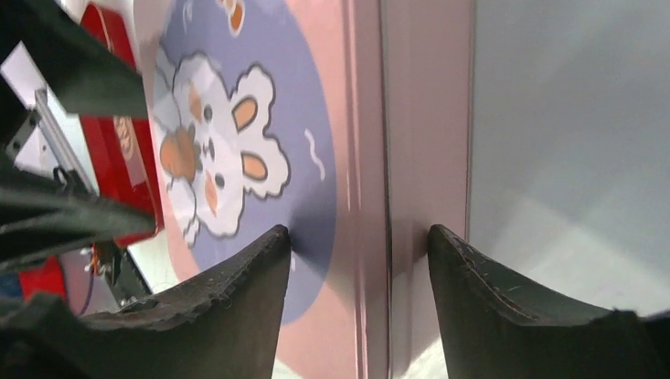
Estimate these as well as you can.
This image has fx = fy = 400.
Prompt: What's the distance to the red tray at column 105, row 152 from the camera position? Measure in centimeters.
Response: 50 centimeters from the camera.

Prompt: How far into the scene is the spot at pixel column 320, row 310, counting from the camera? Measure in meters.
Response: That's 0.15 meters.

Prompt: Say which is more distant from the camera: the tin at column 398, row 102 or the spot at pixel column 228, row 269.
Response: That would be the tin at column 398, row 102.

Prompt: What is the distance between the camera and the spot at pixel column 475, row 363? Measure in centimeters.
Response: Roughly 9 centimeters.

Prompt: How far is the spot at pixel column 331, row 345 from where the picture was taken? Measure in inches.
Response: The camera is 6 inches from the spot at pixel column 331, row 345.

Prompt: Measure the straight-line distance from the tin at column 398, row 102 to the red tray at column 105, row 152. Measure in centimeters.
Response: About 49 centimeters, straight-line.

